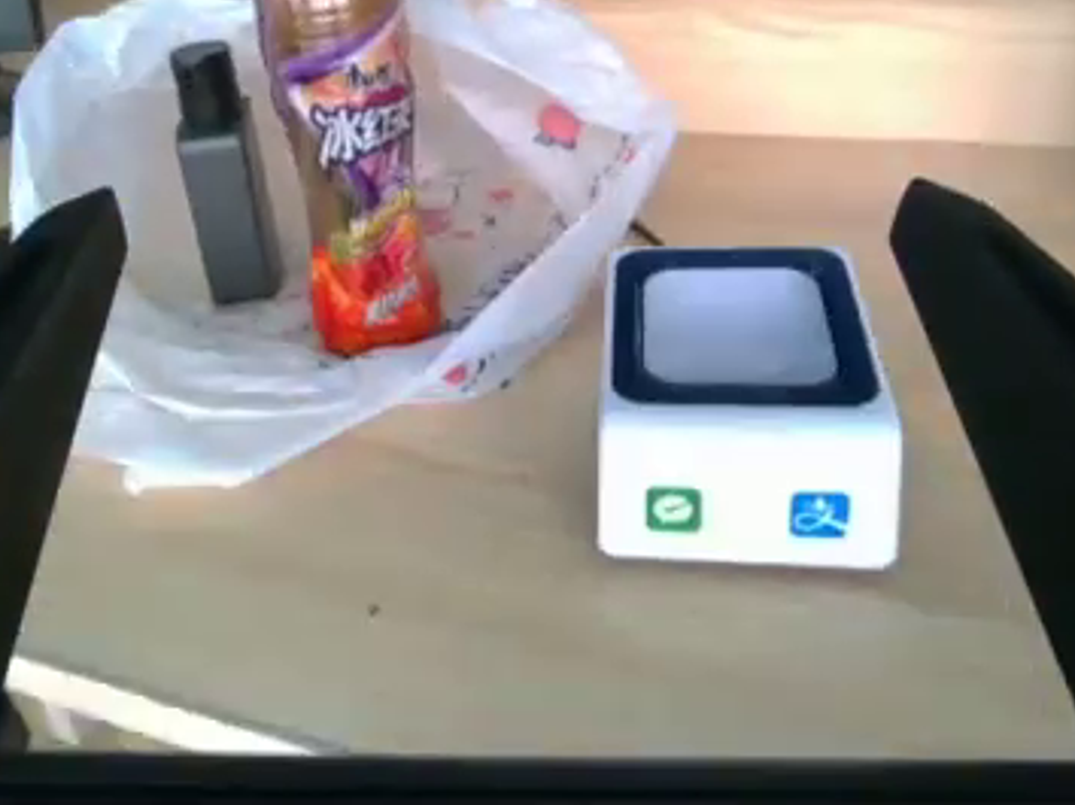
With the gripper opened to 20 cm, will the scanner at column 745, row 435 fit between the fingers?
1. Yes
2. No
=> 1. Yes
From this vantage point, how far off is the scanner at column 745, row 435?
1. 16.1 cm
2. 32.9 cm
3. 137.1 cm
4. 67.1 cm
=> 2. 32.9 cm
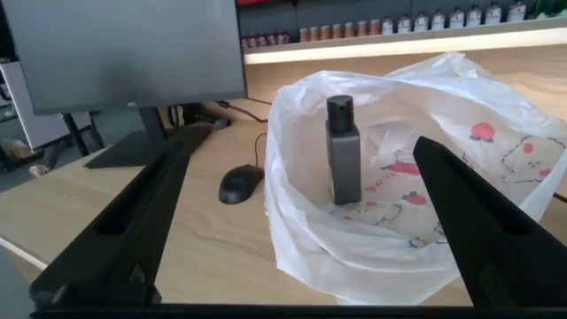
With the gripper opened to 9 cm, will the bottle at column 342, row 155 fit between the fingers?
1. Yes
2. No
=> 1. Yes
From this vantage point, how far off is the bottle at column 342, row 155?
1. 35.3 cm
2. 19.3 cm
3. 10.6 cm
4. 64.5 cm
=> 1. 35.3 cm
